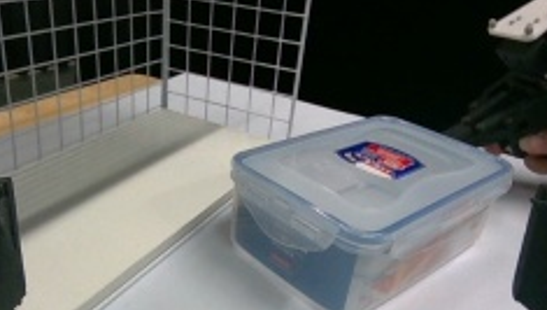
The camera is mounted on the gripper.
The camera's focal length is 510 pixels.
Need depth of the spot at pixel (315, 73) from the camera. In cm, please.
Approx. 88.2 centimeters
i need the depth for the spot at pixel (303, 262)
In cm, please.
Approx. 31.2 centimeters
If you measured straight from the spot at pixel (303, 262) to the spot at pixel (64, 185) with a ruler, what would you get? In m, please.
Approx. 0.201 meters
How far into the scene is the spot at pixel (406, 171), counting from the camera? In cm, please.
Approx. 35.7 centimeters
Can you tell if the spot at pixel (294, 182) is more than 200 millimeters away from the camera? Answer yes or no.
Yes
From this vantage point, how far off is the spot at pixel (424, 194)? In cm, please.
Approx. 33.0 centimeters
